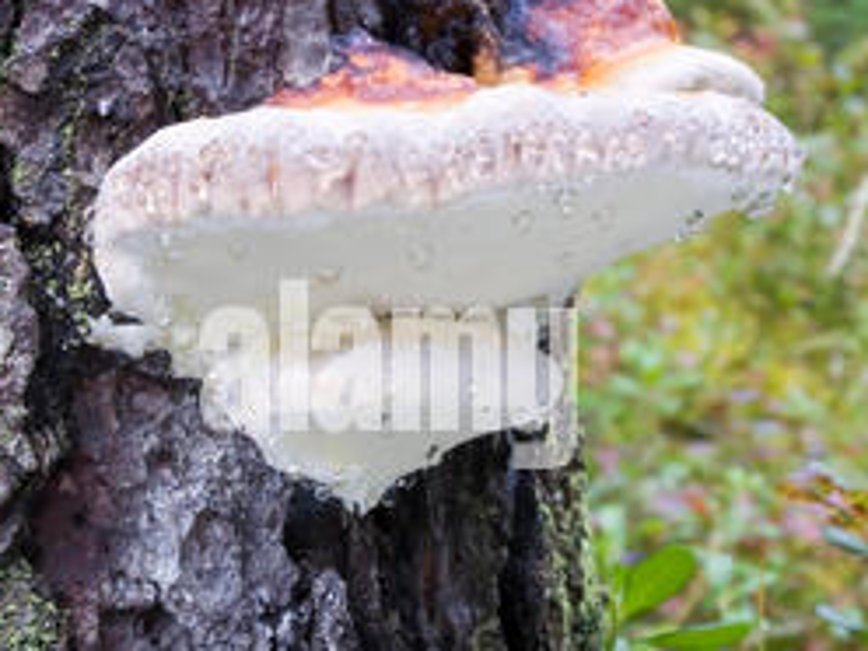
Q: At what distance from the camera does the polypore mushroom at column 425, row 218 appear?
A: approx. 42.6 cm
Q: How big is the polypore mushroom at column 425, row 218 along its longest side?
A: approx. 12.6 cm
